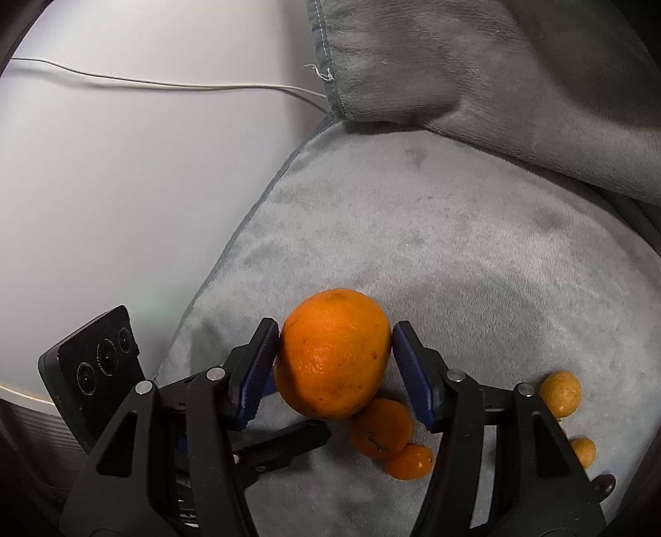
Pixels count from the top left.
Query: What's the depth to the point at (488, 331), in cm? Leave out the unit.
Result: 12
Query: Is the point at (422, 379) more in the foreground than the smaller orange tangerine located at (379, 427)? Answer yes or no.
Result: yes
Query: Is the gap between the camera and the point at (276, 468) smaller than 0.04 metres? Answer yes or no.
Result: no
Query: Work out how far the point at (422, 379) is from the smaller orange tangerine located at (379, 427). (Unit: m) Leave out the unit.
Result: 0.06
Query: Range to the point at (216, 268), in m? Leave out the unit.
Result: 0.25
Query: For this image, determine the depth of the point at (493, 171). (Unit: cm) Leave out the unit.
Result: 15
